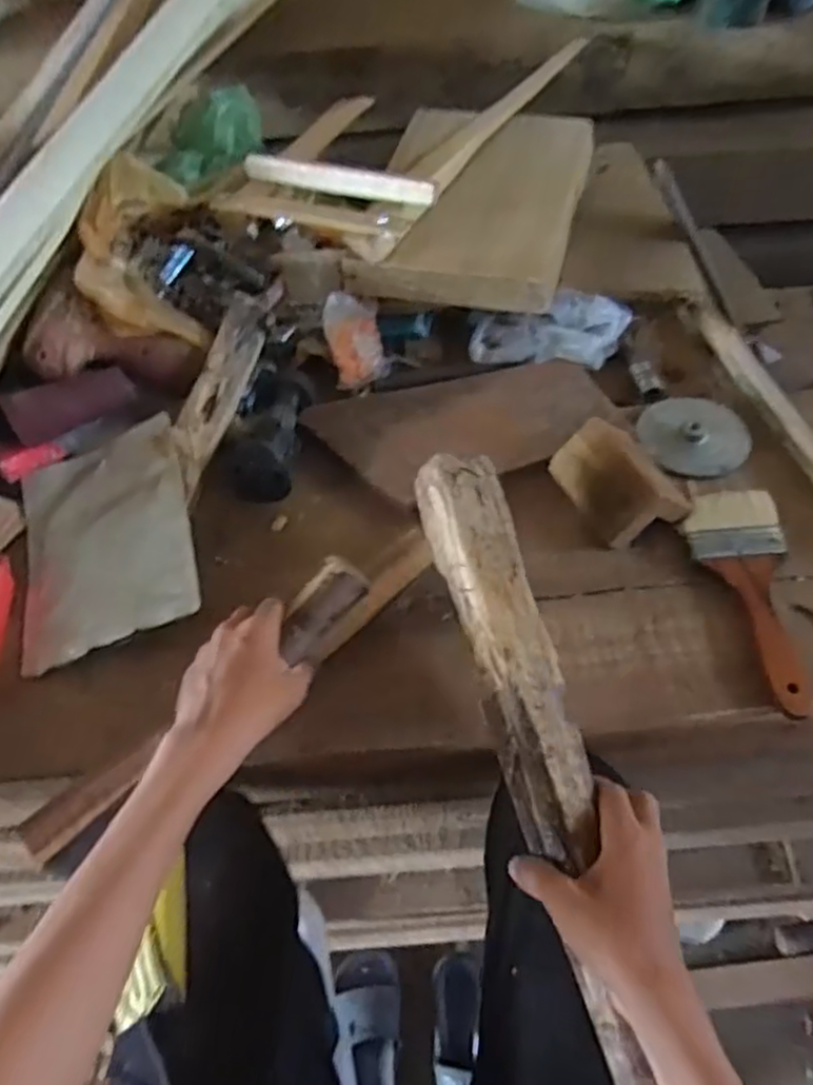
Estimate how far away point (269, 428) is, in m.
0.628
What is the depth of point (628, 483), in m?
0.562
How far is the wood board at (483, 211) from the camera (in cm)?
73.1
